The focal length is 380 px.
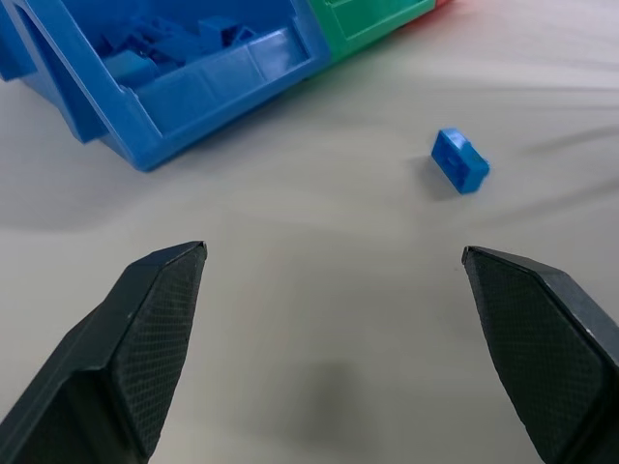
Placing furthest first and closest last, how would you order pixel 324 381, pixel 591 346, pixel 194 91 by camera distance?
pixel 194 91 > pixel 324 381 > pixel 591 346

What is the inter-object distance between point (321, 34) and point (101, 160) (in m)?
0.13

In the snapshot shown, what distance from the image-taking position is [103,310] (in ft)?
0.21

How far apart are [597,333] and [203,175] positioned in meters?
0.16

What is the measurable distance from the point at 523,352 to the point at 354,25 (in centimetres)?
19.9

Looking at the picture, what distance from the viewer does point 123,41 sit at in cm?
23.8

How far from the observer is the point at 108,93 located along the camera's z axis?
139 mm

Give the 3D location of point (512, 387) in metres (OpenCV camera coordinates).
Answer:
(0.042, 0.032, 0.078)

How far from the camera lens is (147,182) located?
179mm

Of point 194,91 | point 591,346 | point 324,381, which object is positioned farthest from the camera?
point 194,91

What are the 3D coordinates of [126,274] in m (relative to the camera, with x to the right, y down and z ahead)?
(-0.036, 0.008, 0.074)

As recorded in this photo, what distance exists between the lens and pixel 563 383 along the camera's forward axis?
0.212ft

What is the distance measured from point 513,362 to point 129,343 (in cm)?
7.3

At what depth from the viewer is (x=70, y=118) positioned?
0.548 feet

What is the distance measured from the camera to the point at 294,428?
104mm

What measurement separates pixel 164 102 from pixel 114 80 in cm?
1.9

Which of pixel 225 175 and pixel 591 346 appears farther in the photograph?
pixel 225 175

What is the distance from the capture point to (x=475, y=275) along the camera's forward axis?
0.10m

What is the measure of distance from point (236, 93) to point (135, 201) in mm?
67

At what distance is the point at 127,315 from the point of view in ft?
0.21

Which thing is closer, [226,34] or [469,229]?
[469,229]

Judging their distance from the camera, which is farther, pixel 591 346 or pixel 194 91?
pixel 194 91

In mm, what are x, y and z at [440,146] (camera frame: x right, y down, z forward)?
(66, -44, 191)
